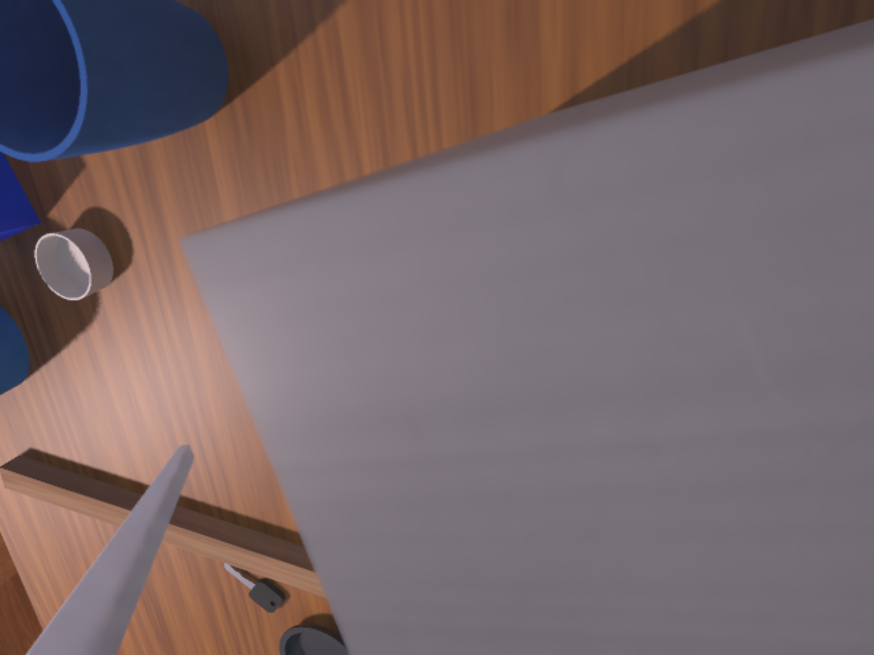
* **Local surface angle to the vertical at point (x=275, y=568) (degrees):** 90
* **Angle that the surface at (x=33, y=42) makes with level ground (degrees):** 86
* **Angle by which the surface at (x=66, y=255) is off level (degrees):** 0
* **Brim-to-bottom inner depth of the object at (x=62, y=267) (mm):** 12
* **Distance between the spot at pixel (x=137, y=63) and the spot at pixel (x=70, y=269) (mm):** 167
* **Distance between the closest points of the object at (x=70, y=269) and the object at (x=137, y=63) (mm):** 79
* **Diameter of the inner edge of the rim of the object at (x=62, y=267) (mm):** 34
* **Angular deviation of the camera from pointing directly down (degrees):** 28
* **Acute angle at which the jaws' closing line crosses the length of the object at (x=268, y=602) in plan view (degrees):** 35
